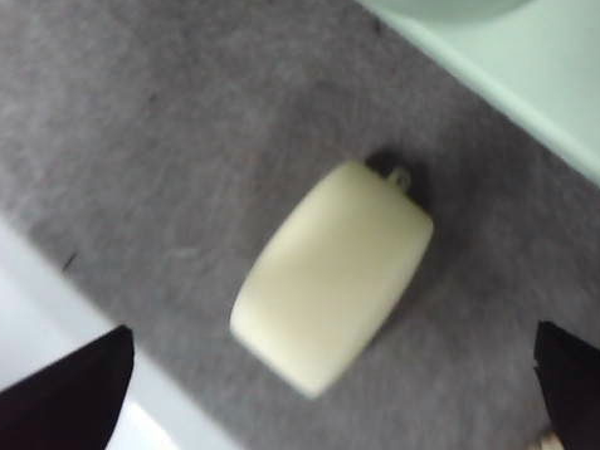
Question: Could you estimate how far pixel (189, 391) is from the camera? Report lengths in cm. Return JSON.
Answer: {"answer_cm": 21}

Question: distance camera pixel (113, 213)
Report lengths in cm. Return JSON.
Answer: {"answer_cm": 21}

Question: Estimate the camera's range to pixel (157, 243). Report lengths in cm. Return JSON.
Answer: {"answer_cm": 21}

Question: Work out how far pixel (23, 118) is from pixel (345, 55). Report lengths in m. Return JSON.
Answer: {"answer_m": 0.13}

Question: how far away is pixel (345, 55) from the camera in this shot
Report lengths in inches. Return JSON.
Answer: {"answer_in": 7}

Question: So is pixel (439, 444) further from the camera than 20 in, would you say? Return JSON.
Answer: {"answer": false}

